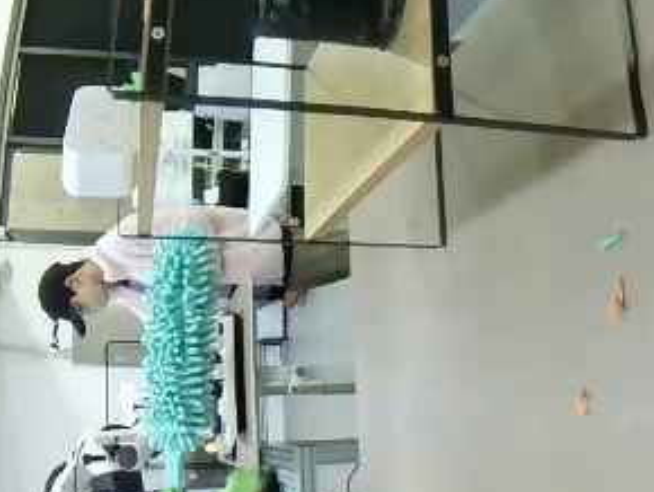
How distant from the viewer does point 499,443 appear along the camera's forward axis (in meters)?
0.769

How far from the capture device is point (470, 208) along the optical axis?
2.764 feet

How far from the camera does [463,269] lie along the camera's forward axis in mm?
859

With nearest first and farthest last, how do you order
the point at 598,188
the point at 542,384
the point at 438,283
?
the point at 598,188, the point at 542,384, the point at 438,283

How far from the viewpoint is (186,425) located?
98.3 centimetres

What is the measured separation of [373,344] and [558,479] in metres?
0.557

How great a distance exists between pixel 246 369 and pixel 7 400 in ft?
13.329

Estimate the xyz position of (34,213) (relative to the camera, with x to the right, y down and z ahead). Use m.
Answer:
(-2.215, -0.227, 5.869)

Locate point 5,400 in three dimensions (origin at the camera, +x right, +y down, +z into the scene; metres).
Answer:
(-2.460, 1.156, 5.767)

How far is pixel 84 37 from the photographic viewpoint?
5.497 meters

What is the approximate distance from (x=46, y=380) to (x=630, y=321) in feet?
19.260

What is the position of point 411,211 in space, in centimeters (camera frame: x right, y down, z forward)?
(10.6, -4.4, 102.4)

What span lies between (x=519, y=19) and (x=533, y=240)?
0.215 meters

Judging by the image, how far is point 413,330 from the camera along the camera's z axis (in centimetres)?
101.7

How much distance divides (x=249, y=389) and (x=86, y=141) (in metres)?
1.785

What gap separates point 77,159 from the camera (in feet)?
2.358

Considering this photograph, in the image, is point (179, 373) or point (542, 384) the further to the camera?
point (179, 373)

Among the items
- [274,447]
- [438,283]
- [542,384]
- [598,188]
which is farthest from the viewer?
[274,447]

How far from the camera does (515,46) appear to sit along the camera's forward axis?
743 mm

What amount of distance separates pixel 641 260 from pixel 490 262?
25.6cm

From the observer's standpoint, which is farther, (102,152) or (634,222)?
(102,152)

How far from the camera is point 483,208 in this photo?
808 millimetres

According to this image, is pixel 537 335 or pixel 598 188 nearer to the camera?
pixel 598 188
